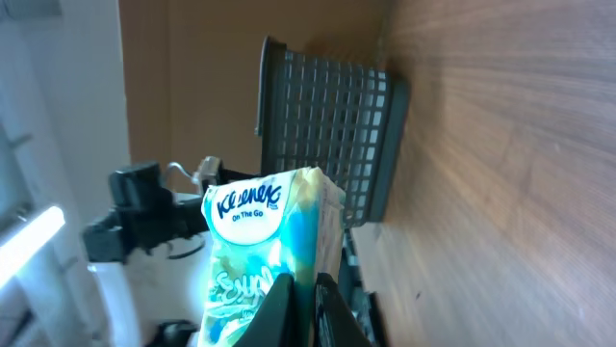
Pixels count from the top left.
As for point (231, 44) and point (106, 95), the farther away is point (106, 95).
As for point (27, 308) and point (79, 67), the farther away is point (27, 308).
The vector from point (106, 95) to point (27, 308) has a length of 6.4ft.
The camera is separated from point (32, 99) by 7.7ft.
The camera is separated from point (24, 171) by 8.2ft.
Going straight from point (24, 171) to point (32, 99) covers 2.0ft.
